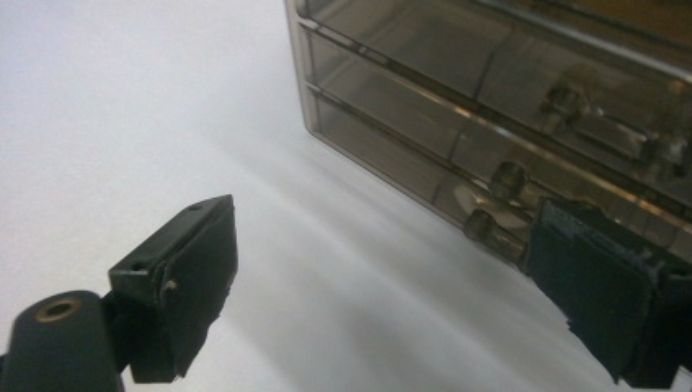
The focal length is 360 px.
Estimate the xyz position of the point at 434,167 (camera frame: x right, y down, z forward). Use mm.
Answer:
(39, -12, 153)

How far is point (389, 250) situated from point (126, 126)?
16.8cm

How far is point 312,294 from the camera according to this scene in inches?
6.13

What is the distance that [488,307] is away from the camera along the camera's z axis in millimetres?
151

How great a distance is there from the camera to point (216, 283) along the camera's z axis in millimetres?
81

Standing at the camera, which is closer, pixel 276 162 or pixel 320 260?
pixel 320 260

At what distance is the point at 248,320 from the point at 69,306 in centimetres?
9.6

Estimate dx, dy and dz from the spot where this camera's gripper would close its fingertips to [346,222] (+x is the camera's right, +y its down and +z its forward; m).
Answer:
(-0.008, 0.007, 0.060)

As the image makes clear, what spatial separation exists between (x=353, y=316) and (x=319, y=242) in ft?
0.122

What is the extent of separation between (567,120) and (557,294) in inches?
1.87

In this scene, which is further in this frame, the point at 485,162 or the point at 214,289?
the point at 485,162

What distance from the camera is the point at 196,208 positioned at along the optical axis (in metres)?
0.086

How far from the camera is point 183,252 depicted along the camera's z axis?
6.8cm

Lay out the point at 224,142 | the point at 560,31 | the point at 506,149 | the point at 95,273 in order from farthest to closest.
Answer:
1. the point at 224,142
2. the point at 95,273
3. the point at 506,149
4. the point at 560,31

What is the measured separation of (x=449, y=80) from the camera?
11.6 centimetres

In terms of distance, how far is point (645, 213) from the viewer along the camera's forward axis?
10.3 centimetres

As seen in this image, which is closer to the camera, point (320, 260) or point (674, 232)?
point (674, 232)

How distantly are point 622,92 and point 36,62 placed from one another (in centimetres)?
32.0

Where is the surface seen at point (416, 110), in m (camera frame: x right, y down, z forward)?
(0.027, -0.033, 0.136)

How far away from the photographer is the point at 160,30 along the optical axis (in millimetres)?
252

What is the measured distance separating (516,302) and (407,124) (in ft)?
0.293

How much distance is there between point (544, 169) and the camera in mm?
115

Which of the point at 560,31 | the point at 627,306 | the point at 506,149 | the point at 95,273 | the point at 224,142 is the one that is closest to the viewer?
the point at 627,306

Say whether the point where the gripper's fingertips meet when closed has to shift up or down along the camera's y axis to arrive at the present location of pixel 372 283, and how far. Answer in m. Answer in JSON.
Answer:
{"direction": "down", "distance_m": 0.032}

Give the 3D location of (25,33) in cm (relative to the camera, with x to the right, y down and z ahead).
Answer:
(-22.9, -11.6, 25.3)

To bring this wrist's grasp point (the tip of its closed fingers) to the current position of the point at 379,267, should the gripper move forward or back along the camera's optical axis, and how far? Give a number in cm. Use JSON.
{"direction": "forward", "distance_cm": 4.9}

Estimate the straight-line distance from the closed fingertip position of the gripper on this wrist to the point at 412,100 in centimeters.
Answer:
5.0
